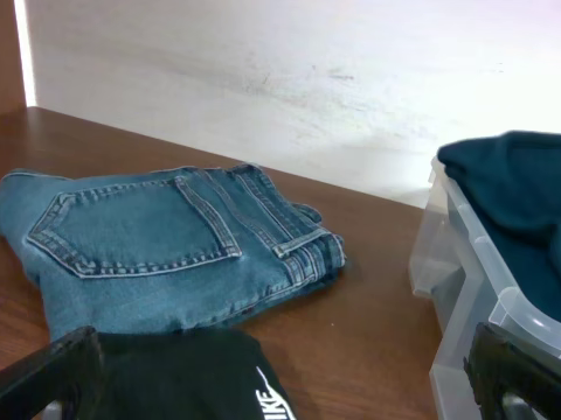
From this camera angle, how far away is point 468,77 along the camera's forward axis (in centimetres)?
52.1

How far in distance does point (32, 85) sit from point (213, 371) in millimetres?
672

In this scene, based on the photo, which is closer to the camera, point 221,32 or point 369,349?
point 369,349

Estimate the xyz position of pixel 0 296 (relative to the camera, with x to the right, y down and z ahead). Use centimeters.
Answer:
(-22.5, 7.0, 30.9)

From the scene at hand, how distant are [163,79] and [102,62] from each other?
4.27 inches

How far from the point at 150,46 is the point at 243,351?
0.53m

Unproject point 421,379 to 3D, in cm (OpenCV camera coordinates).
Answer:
(11.8, 14.3, 31.3)

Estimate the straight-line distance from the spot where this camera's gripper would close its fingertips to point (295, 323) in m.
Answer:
0.26

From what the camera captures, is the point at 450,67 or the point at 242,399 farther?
the point at 450,67

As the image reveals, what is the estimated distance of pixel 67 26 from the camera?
615 mm

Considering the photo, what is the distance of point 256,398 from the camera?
227 mm

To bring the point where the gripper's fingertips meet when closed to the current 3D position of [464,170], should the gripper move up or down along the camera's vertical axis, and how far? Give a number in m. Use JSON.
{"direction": "up", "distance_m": 0.070}

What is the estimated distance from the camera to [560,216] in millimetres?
293

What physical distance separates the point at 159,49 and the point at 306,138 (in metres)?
0.27

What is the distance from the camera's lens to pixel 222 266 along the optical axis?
0.32 metres

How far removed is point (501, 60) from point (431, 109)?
10.7 cm

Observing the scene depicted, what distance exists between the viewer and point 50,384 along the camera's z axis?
0.08 m

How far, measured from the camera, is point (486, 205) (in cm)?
31.3

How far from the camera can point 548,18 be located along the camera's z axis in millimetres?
472

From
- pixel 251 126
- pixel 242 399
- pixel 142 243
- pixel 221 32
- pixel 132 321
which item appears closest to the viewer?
pixel 242 399

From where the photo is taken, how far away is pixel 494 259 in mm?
240

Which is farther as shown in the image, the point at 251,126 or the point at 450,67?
the point at 251,126

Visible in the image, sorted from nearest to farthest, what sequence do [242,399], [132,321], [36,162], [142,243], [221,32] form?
[242,399] < [132,321] < [142,243] < [36,162] < [221,32]

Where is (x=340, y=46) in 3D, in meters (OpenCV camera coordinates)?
(0.087, -0.235, 0.540)

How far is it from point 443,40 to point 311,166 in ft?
0.86

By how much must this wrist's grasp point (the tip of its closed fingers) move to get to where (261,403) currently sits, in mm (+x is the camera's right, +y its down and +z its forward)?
(-13, 82, 131)

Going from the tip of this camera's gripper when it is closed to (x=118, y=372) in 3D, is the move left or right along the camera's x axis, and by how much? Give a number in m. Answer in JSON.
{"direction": "left", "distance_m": 0.093}
